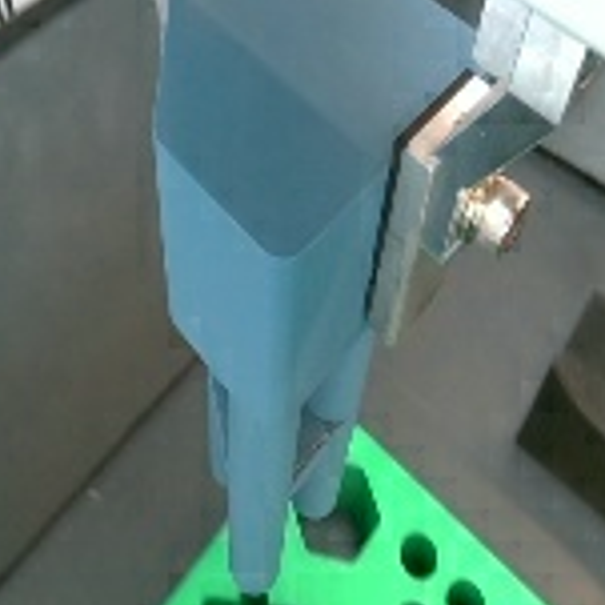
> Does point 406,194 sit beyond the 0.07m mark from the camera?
Yes.
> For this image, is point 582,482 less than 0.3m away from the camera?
No.
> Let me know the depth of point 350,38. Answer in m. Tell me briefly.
From the lens, point 350,38 is about 0.151m away.
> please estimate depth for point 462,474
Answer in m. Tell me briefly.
The image puts point 462,474 at a depth of 0.452m.
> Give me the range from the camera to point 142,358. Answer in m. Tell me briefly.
Point 142,358 lies at roughly 0.455m from the camera.
